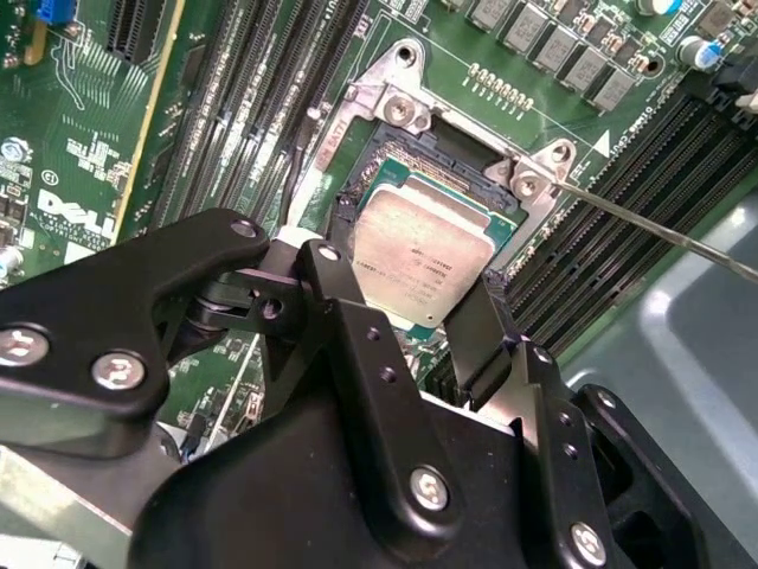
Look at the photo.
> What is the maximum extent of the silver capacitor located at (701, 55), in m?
0.011 m.
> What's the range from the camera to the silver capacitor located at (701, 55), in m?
0.122 m.
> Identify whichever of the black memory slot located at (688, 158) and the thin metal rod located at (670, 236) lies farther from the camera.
The black memory slot.
